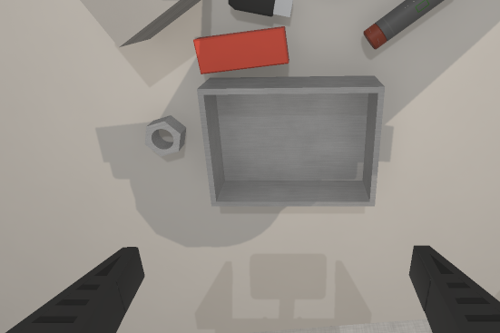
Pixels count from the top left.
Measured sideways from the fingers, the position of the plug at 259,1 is 2cm left.
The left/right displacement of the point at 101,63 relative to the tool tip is 17cm left.
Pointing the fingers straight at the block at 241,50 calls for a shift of 4cm left and 5cm up.
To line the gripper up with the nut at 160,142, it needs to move 12cm left.
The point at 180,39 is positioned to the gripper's left.
